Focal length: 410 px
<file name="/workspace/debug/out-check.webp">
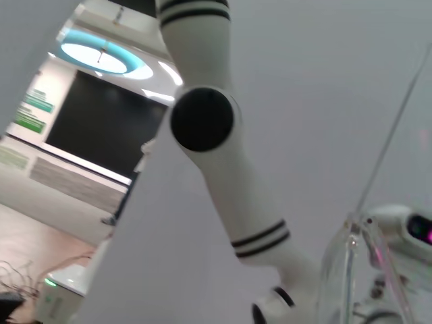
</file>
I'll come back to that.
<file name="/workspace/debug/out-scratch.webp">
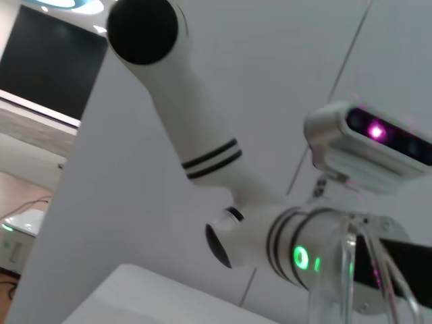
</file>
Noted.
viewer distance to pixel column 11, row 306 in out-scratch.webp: 0.713 meters.
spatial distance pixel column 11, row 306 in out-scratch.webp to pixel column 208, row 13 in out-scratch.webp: 0.601 meters.
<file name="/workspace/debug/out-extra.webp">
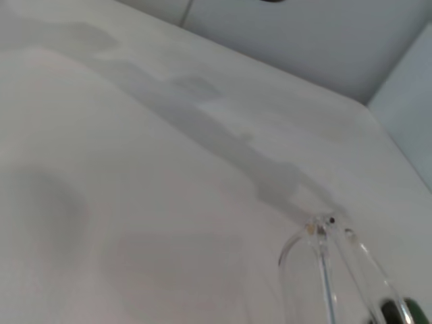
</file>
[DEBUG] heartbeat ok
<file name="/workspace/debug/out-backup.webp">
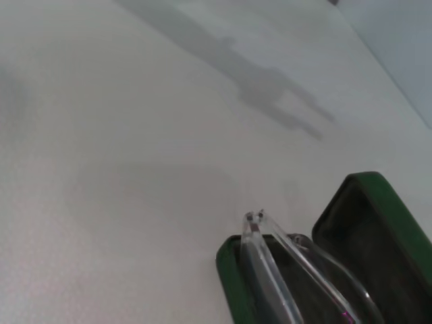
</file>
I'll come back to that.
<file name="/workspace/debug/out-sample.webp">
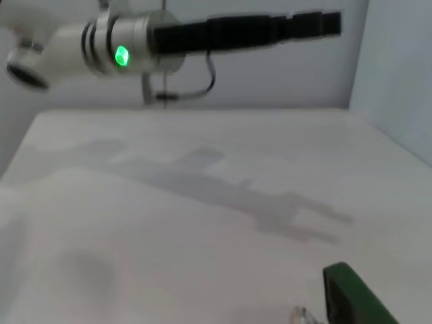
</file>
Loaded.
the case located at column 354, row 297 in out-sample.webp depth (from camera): 0.262 meters.
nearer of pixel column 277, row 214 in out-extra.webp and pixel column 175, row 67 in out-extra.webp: Pixel column 277, row 214 in out-extra.webp.
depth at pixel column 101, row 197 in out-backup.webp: 0.224 meters.
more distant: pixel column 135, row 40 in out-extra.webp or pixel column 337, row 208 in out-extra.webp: Pixel column 135, row 40 in out-extra.webp.
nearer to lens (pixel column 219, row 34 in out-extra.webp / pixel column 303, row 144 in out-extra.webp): Pixel column 303, row 144 in out-extra.webp.
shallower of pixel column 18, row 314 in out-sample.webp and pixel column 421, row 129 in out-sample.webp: Pixel column 18, row 314 in out-sample.webp.
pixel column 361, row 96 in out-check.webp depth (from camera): 0.689 meters.
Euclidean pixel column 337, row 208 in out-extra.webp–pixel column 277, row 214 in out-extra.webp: 0.090 meters.
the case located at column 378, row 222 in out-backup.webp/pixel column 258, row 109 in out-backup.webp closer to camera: The case located at column 378, row 222 in out-backup.webp.
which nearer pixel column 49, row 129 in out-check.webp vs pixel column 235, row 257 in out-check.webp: Pixel column 235, row 257 in out-check.webp.
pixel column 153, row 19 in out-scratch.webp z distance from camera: 0.322 meters.
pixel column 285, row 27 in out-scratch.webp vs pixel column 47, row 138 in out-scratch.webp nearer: Pixel column 285, row 27 in out-scratch.webp.
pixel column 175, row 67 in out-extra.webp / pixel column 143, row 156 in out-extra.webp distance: 0.201 meters.
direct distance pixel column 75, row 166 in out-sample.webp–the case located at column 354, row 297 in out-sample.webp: 0.397 meters.
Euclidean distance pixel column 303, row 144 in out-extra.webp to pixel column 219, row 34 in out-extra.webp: 0.242 meters.
